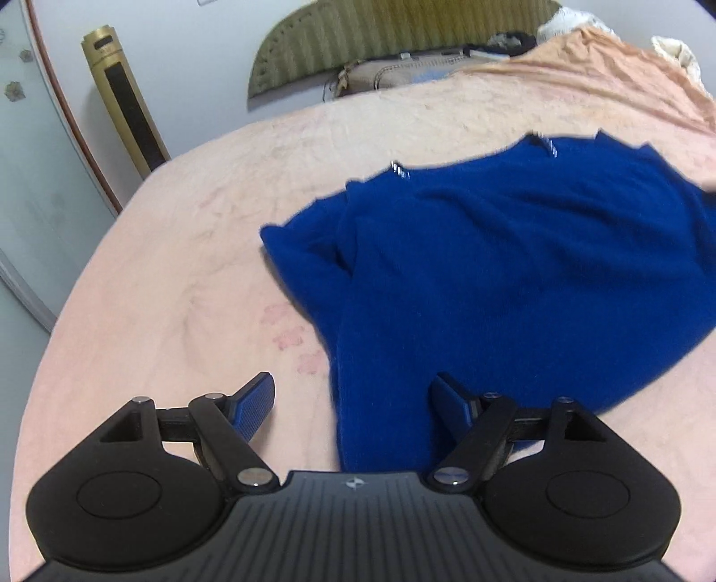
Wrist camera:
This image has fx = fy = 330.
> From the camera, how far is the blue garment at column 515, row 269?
18.8 cm
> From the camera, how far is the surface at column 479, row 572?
3.6 cm
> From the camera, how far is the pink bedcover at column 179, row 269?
30.2 cm
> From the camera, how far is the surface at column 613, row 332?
15.5 cm
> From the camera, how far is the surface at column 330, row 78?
121.0 cm
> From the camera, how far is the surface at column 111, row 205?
115.0 cm
